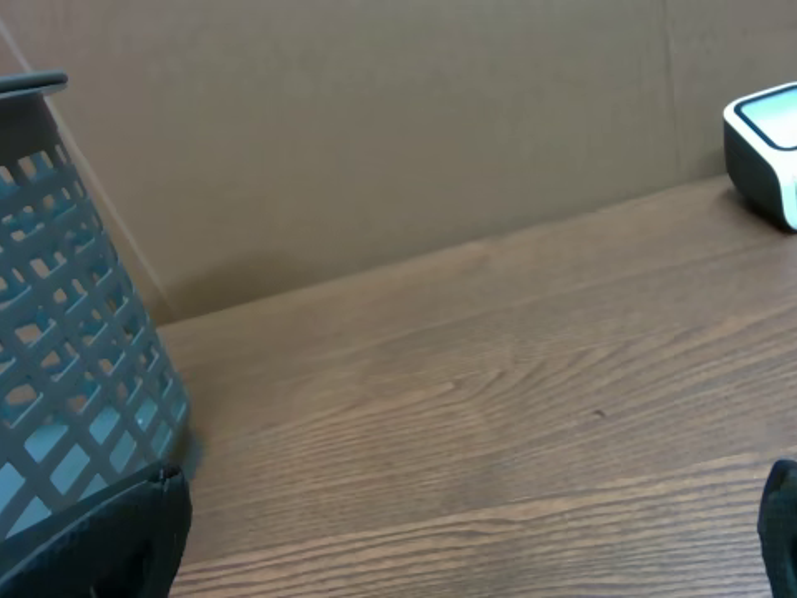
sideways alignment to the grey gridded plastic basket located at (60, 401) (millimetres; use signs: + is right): -211
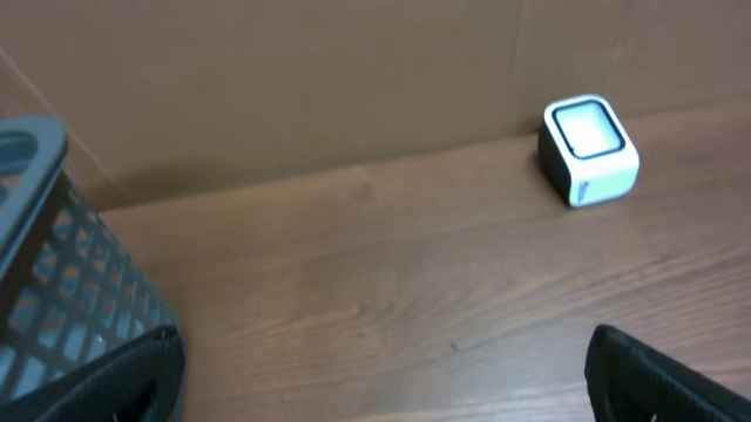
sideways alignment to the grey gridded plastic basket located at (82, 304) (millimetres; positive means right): -218
